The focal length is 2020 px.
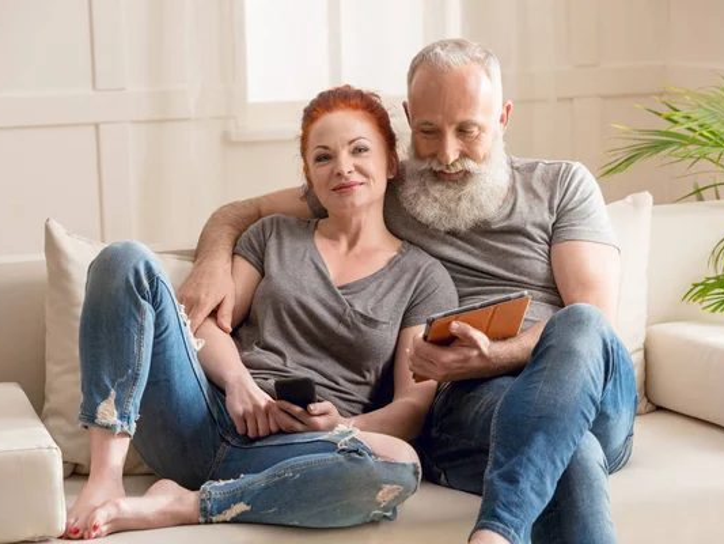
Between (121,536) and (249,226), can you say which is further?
(249,226)

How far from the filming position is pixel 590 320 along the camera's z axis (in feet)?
11.8

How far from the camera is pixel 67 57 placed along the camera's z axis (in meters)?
7.00

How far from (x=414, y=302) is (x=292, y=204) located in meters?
0.52

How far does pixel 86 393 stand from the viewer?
3.57 metres

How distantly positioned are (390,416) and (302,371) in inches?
10.2

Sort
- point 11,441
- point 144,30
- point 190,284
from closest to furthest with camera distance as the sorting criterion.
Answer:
point 11,441, point 190,284, point 144,30

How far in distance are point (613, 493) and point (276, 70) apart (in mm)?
3895

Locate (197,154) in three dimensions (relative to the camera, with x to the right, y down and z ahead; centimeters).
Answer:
(-59, -42, 730)

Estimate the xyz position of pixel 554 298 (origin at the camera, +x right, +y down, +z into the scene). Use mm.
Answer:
(402, 55, 4222)

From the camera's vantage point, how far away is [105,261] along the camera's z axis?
3633mm

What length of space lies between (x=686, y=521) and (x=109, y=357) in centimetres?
113

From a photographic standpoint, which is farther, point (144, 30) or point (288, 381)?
point (144, 30)

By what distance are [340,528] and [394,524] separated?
0.10 metres

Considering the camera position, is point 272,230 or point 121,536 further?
point 272,230

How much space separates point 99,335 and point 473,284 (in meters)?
0.99

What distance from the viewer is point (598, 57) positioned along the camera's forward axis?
7.92 metres

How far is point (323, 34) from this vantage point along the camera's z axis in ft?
24.5

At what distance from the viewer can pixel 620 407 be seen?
3.73 m

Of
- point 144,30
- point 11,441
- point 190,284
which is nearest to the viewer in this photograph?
point 11,441

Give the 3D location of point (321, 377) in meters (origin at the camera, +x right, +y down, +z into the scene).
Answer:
(-0.08, 0.21, 4.02)

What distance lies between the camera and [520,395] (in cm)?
346

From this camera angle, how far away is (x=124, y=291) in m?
3.59
